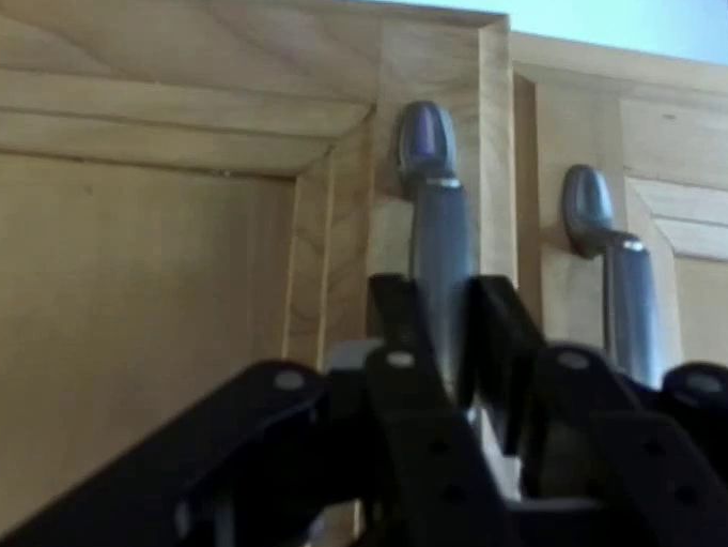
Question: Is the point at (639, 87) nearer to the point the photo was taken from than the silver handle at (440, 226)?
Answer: no

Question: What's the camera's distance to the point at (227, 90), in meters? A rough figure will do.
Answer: 0.20

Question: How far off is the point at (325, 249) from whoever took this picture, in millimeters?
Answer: 200

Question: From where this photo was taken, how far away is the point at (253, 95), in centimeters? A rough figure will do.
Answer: 20

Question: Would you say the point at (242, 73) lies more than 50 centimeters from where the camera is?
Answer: no

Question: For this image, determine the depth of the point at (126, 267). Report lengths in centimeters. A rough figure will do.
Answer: 20

